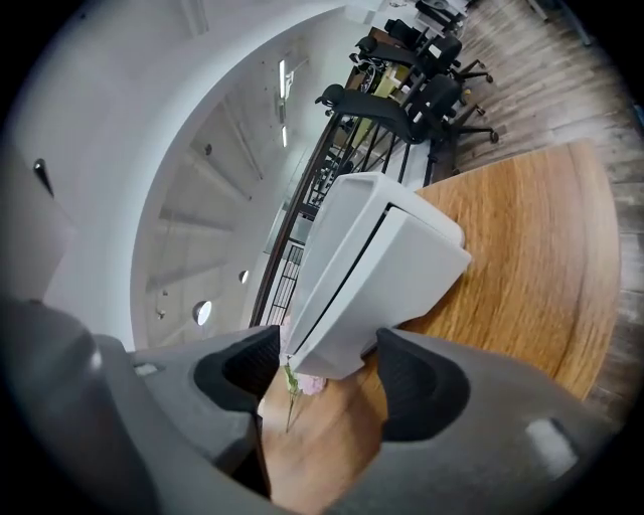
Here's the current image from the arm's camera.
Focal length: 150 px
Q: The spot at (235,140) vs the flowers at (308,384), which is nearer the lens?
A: The flowers at (308,384).
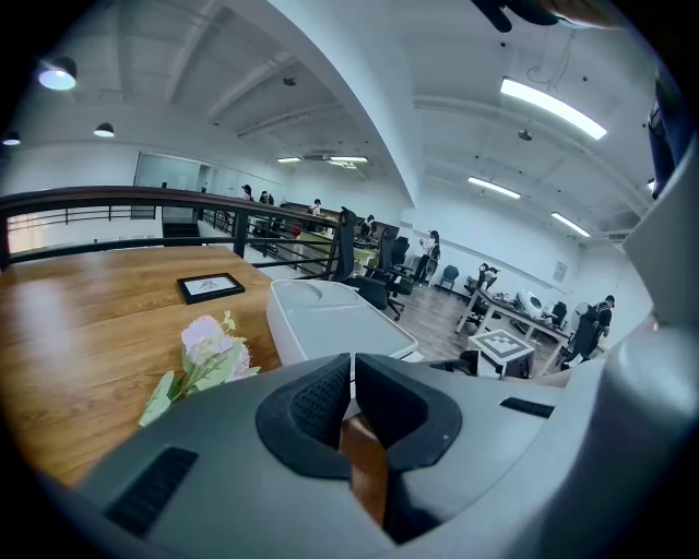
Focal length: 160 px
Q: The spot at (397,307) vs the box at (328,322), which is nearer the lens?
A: The box at (328,322).
